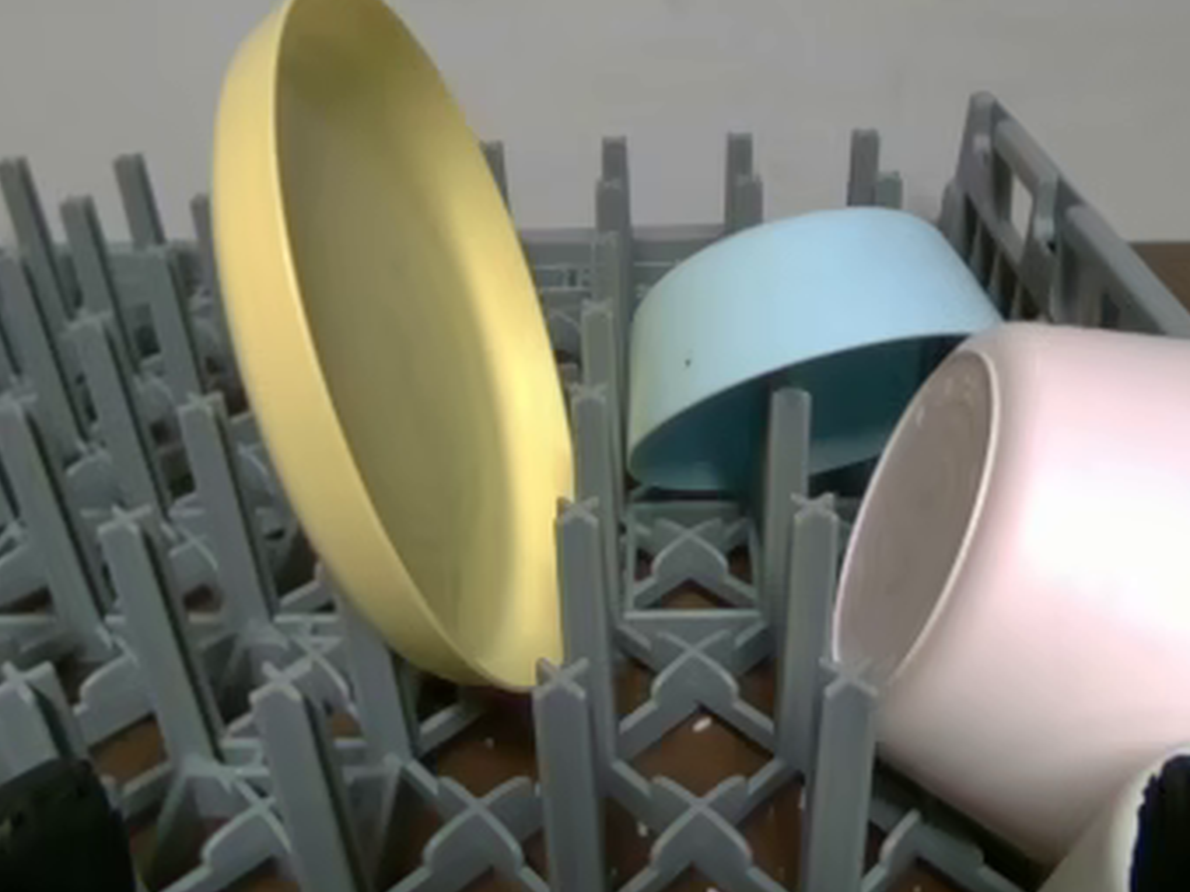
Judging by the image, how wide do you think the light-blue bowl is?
About 10.1 cm

